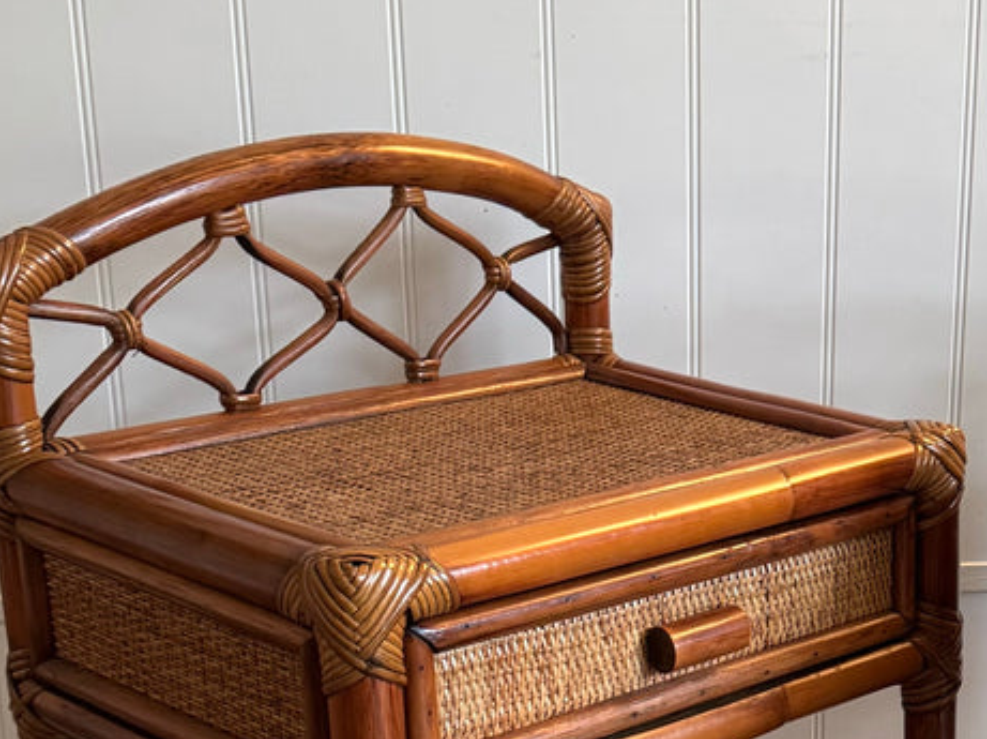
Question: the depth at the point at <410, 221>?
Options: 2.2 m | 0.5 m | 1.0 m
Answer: 2.2 m

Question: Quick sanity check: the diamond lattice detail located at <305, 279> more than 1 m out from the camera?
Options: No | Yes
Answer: Yes

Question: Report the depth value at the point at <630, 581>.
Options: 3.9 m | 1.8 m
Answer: 1.8 m

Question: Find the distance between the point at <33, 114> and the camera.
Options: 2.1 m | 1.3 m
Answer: 2.1 m

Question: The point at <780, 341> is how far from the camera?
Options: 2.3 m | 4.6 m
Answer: 2.3 m

